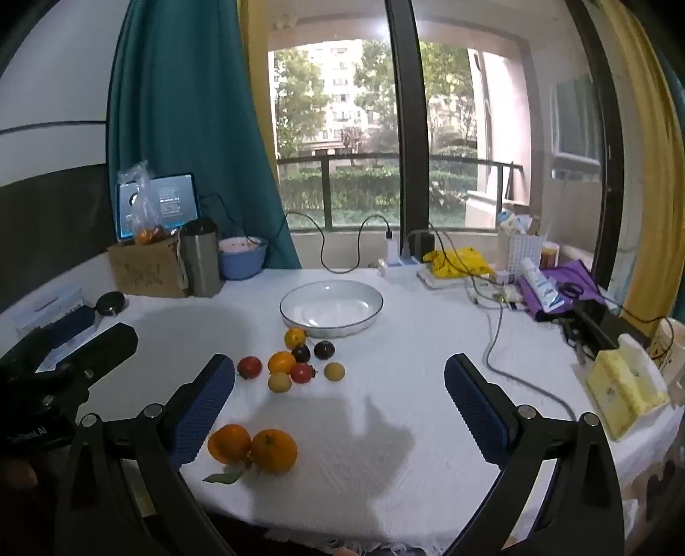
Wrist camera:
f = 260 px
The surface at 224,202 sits 0.708 m from the camera.
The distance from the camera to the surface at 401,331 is 0.403 m.
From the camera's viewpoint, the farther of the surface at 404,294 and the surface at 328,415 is the surface at 404,294.
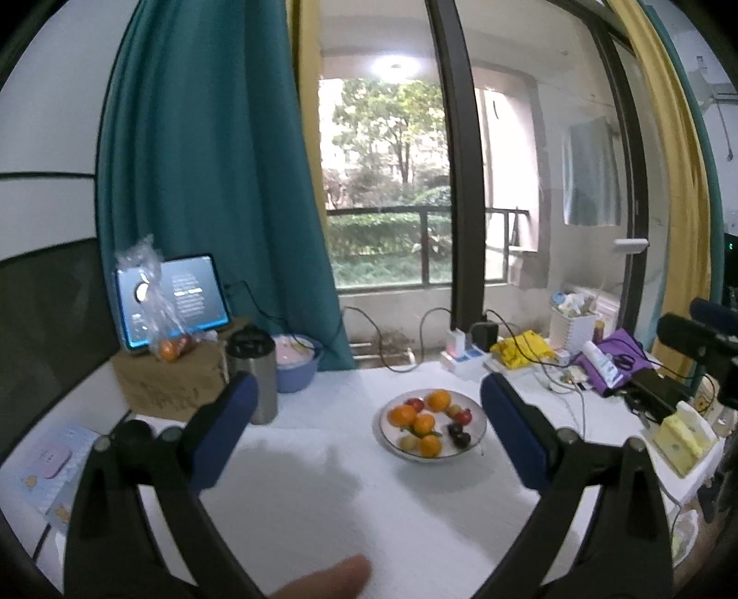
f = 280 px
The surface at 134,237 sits 0.498 m from the camera.
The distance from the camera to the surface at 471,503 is 0.278 m.
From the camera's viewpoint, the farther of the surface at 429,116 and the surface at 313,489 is the surface at 429,116.
